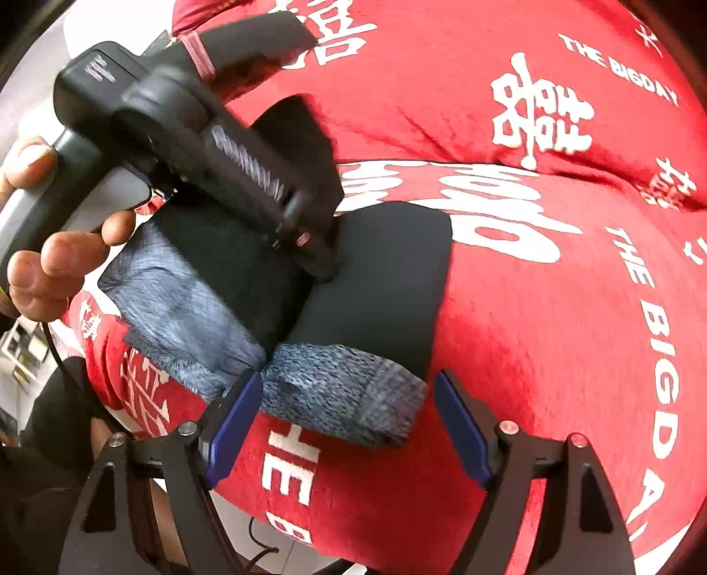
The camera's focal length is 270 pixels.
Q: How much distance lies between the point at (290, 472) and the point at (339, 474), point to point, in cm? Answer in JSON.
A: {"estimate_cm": 3.8}
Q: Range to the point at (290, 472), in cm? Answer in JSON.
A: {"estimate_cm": 15.9}
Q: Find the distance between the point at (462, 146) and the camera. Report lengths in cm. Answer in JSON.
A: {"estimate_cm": 37.4}
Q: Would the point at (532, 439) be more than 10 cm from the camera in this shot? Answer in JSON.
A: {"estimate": false}
